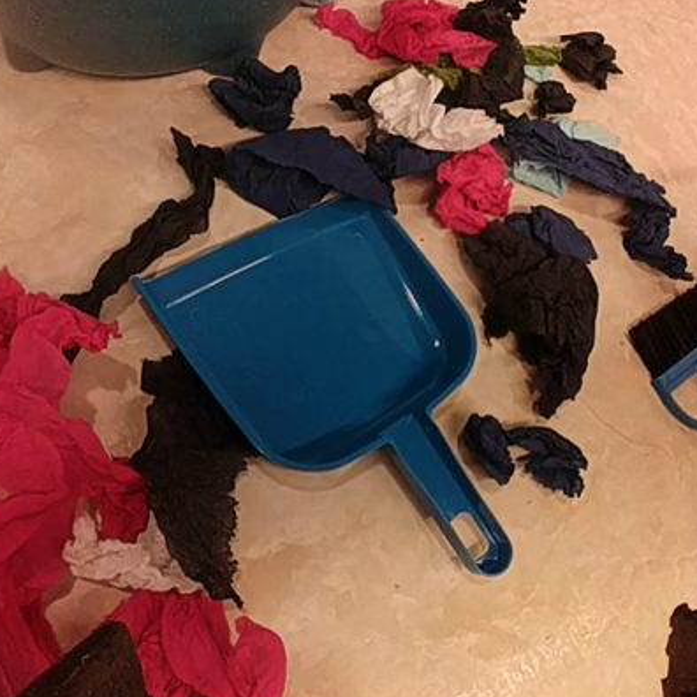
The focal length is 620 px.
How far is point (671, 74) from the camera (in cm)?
47.9
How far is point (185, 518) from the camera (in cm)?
20.9
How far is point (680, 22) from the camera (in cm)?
53.8
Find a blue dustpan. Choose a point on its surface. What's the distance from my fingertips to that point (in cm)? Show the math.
Where the fingertips would meet: pixel (405, 658), depth: about 9.4 cm
Blue dustpan: pixel (322, 331), depth: about 27.6 cm
Forward = object depth - fingertip depth = 27.6 - 9.4 = 18.2 cm
Right of the fingertips: about -3.5 cm
Down from the fingertips: about -5.9 cm
Distance = sqrt(forward^2 + right^2 + down^2) = sqrt(18.2^2 + (-3.5)^2 + (-5.9)^2) = 19.4 cm
